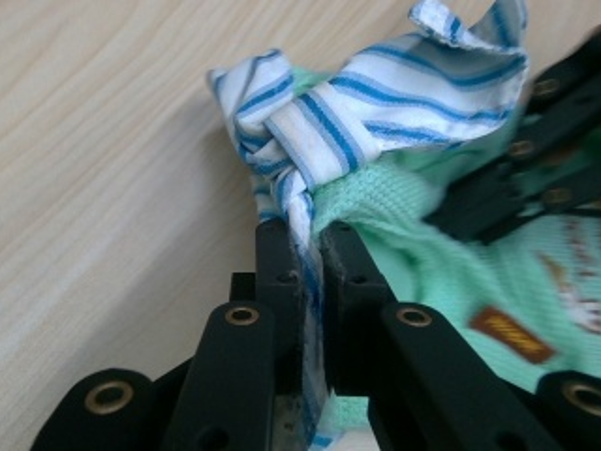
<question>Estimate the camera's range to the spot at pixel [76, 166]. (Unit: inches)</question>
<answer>6.1 inches</answer>
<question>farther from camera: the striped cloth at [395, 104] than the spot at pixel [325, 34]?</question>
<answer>no</answer>
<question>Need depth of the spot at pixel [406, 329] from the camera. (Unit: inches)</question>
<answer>2.7 inches</answer>
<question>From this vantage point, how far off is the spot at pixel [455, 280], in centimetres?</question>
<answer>15.9 centimetres</answer>
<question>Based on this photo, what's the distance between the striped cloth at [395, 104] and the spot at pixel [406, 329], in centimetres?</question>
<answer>7.6 centimetres</answer>
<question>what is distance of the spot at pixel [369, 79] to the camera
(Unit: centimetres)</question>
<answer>12.0 centimetres</answer>
